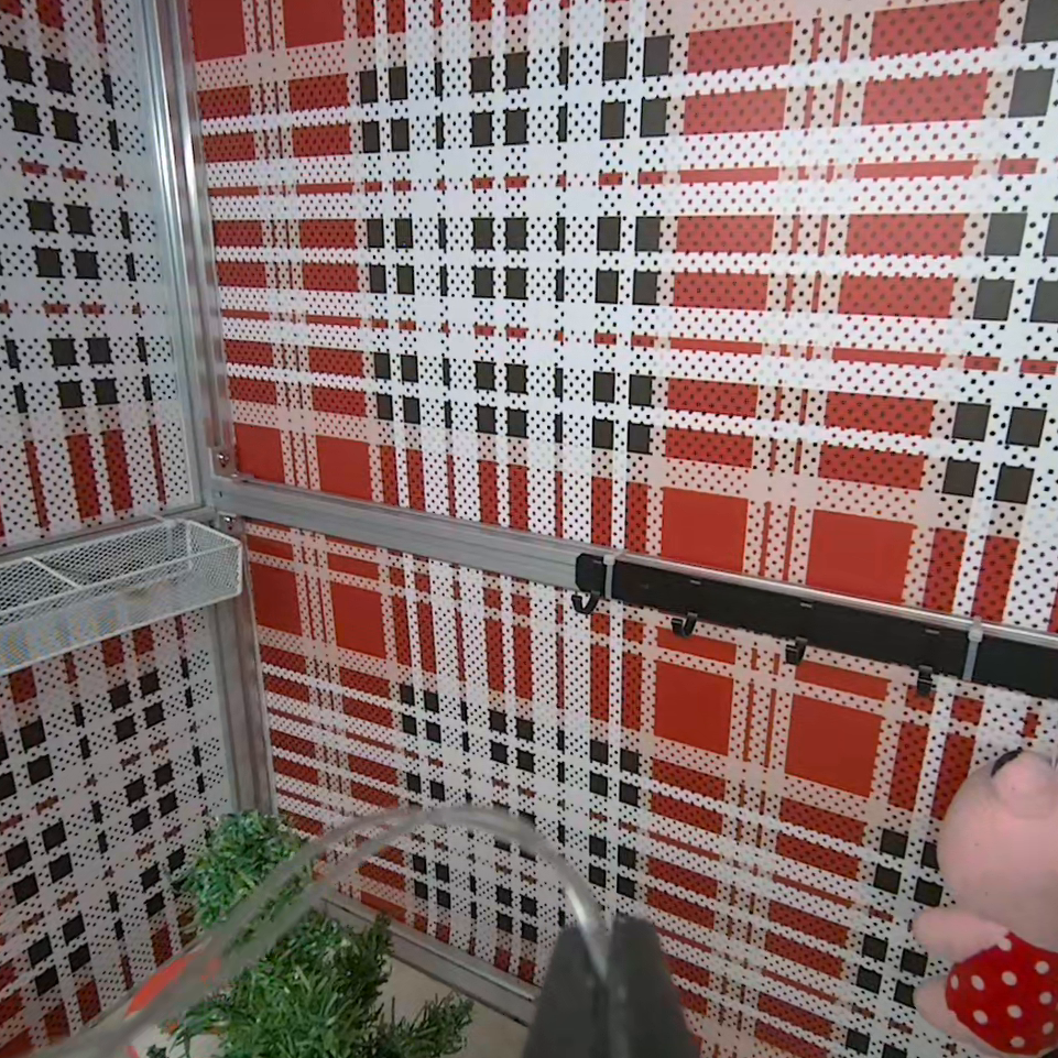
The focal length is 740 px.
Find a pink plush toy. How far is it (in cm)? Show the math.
Pixel: (1035, 824)
Endpoints: (969, 1041), (1054, 762)
Size in pixels = √((1054 - 969)² + (1041 - 762)²) = 292 px
Real size ≈ 18.1 cm
Distance from the camera = focal length · real size / size in pixels = 740 · 18.1 / 292 = 45.9 cm
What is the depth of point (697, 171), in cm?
50.1
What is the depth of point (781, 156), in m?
0.476
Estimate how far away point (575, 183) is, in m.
0.540
